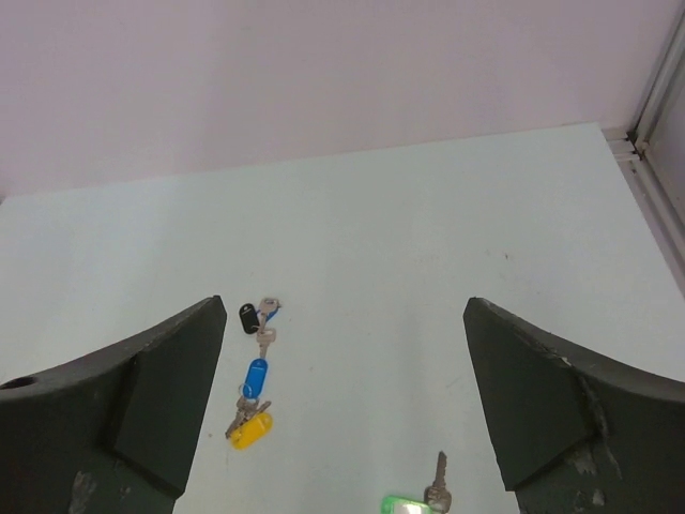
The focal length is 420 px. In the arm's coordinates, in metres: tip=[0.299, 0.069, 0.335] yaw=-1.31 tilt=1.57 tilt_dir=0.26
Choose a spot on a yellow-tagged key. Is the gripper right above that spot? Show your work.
Yellow-tagged key: at (258, 427)
Going straight down, the gripper lands at: (421, 488)
Offset right in the image ≈ -0.168 m
Offset up in the image ≈ 0.065 m
Image right, in the arm's axes = (cos(yaw), sin(yaw)) = (cos(-1.31), sin(-1.31)) = (0.258, -0.966)
Image up, in the arm's axes = (-sin(yaw), cos(yaw)) = (0.966, 0.258)
Move = offset right × image right + offset up × image up = -0.168 × (0.258, -0.966) + 0.065 × (0.966, 0.258) = (0.019, 0.179) m
Goal = tip + move = (0.299, 0.069) + (0.019, 0.179) = (0.318, 0.248) m
Length of the move = √(0.019² + 0.179²) = 0.180 m
Lined up (within 0.02 m)? 0.180 ≥ 0.02, so no
